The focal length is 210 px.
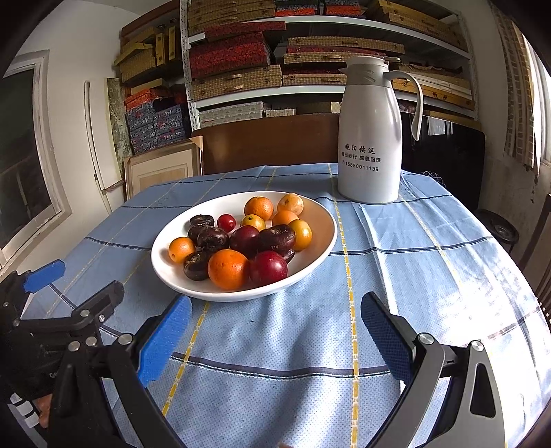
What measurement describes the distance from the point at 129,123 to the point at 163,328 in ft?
5.665

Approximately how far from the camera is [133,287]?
0.805ft

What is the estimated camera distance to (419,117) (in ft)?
0.890

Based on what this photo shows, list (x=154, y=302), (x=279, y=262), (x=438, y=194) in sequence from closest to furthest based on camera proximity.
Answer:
1. (x=279, y=262)
2. (x=154, y=302)
3. (x=438, y=194)

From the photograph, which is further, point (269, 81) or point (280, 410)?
point (269, 81)

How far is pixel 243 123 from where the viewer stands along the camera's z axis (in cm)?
107.8

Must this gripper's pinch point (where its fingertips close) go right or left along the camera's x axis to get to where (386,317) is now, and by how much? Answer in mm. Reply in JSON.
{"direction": "right", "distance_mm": 49}

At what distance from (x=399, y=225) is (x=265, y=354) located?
0.289 metres

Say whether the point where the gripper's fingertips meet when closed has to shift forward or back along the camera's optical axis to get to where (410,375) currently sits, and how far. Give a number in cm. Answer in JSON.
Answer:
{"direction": "back", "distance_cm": 7.5}

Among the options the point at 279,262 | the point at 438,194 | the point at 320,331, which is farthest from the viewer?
the point at 438,194

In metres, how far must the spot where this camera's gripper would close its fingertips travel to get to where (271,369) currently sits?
0.080

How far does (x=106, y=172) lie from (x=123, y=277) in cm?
133.2

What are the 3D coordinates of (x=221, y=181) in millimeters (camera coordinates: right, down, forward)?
(-159, -153, 578)

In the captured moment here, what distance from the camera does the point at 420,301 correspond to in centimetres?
18.5

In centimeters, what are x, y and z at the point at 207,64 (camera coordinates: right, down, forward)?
(-37.1, -90.5, 81.4)

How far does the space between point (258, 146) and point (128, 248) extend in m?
0.967

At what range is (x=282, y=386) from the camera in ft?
0.453

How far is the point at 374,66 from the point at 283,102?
0.969 m

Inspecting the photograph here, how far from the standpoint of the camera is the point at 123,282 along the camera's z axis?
25.4 cm

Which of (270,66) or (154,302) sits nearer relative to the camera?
(154,302)

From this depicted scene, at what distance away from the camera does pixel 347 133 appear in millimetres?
356

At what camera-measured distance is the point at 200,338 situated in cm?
18.1

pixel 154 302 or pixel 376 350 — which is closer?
pixel 376 350

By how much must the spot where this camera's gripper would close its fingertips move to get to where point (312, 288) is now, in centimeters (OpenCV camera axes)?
(3.8, 2.3, 9.8)

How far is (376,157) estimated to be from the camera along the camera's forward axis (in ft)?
1.105

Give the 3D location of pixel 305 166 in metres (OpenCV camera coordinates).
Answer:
(0.085, -0.203, 0.605)

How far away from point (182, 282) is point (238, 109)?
1161 mm
